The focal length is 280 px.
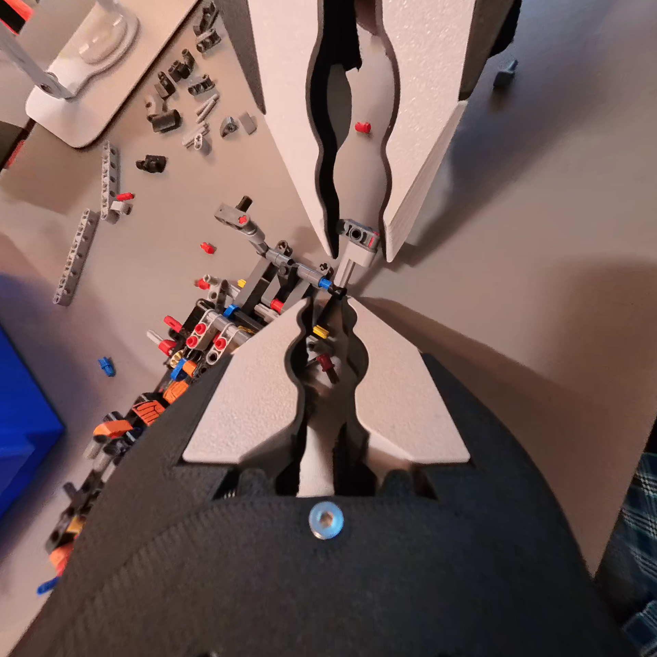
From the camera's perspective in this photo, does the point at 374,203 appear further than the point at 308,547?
Yes

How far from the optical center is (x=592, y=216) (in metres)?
0.137

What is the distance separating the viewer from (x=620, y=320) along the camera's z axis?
0.125 m

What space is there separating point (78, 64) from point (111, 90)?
0.246 ft

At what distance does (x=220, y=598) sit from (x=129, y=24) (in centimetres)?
47.7

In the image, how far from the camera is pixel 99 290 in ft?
0.744

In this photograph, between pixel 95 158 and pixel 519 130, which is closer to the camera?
pixel 519 130

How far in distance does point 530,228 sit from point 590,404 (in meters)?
0.089

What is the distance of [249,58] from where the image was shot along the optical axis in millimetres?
97

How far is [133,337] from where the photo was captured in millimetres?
205

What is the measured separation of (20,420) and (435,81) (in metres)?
0.291

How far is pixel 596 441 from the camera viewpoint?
0.387ft

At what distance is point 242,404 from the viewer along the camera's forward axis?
7.6 centimetres

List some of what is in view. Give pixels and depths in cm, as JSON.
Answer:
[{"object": "blue bin", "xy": [21, 426], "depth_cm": 18.0}, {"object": "blue pin", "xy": [106, 366], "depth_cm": 20.0}]

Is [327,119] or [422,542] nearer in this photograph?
[422,542]

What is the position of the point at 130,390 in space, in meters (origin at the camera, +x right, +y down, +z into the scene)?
(-0.140, 0.044, 0.195)

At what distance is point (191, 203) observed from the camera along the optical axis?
0.716ft

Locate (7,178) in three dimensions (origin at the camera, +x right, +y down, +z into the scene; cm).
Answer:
(-36.0, -16.8, 30.9)
